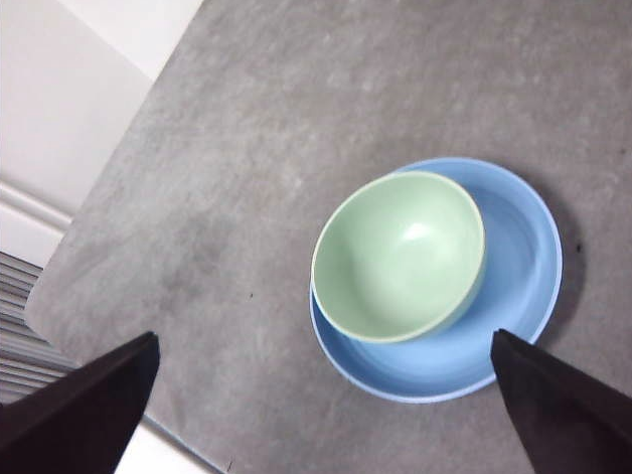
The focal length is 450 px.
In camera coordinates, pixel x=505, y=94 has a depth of 40.4 cm.
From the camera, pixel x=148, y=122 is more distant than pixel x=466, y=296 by 51.1 cm.
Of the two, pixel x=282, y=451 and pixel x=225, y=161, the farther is pixel x=225, y=161.
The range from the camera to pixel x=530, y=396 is 10.1 cm.
